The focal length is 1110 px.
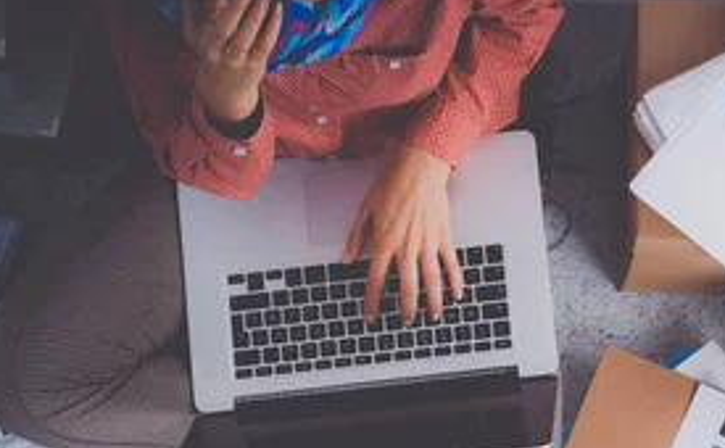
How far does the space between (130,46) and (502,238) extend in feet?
1.36

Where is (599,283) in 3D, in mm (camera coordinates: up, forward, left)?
(-81, 1500, -324)

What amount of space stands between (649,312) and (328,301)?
1.74 ft

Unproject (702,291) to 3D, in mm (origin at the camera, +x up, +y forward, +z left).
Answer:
(-90, 1471, -459)

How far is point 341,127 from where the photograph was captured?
3.88ft

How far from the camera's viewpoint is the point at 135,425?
1.25 metres

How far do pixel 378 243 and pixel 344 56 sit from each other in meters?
0.19

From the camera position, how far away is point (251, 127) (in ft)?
3.42

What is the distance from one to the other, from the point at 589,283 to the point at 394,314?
0.43 meters

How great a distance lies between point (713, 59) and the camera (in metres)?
1.24

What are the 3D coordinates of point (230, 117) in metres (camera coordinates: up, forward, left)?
(0.09, 1.02, 0.12)

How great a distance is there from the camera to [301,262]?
1.18 m

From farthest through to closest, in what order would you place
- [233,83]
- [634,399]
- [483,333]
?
[634,399] > [483,333] > [233,83]

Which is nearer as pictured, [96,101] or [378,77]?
[378,77]

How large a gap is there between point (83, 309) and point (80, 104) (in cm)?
34

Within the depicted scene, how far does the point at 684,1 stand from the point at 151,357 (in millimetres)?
732

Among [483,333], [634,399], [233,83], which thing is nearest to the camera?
[233,83]

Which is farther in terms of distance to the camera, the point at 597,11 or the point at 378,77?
the point at 597,11

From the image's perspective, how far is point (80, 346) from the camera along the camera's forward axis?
122cm

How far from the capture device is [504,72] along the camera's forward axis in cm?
112

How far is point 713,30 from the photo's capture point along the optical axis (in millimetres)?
1285

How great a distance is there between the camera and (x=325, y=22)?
3.17 ft

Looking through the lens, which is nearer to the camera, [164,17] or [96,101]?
[164,17]
